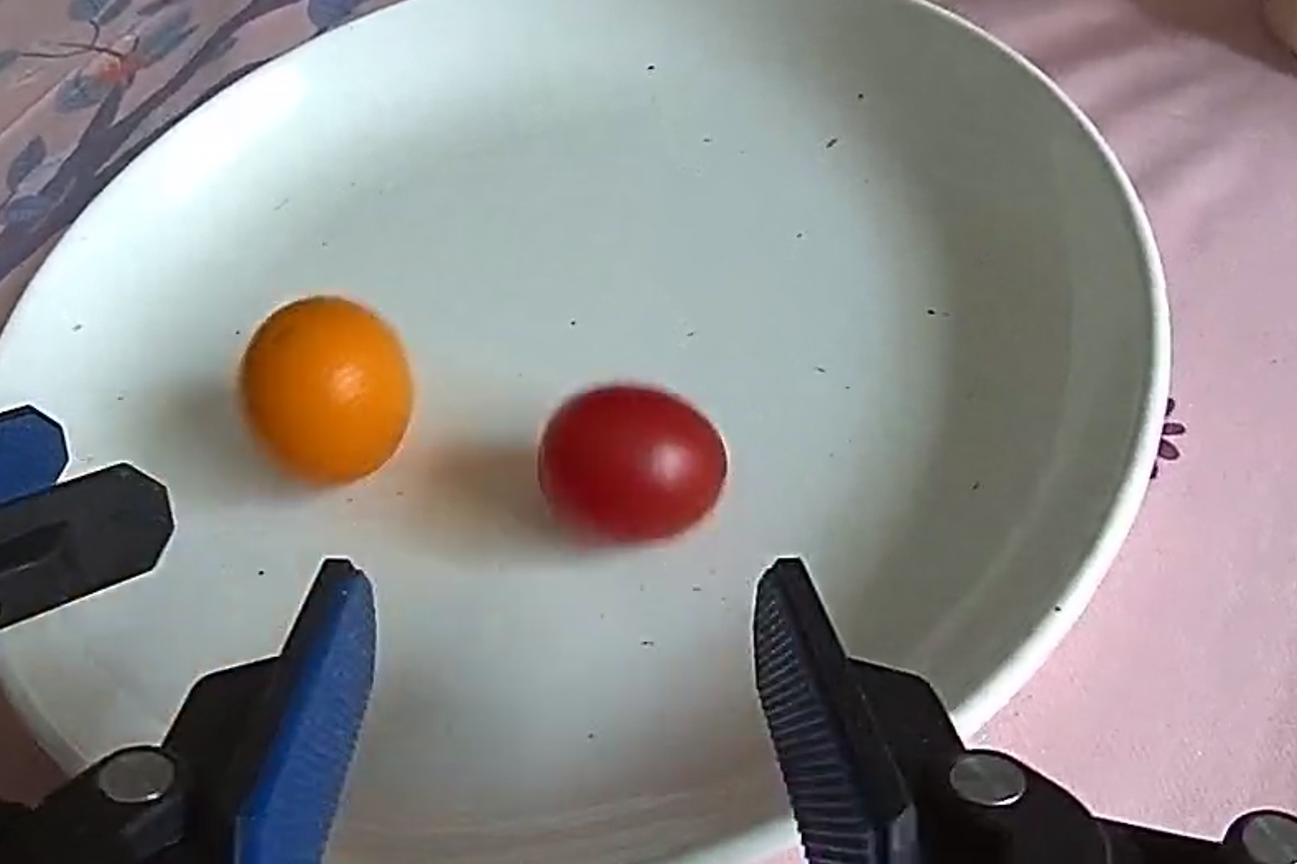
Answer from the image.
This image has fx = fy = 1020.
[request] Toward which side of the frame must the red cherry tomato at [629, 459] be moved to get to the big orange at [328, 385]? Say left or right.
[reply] left
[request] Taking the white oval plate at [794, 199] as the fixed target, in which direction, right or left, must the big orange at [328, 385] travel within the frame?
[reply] right
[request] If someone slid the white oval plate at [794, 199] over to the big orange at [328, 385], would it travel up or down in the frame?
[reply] down
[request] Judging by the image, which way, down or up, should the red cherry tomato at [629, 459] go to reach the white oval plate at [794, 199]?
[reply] up
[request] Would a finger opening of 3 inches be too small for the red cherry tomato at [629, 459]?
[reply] no
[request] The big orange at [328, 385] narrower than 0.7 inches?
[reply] no
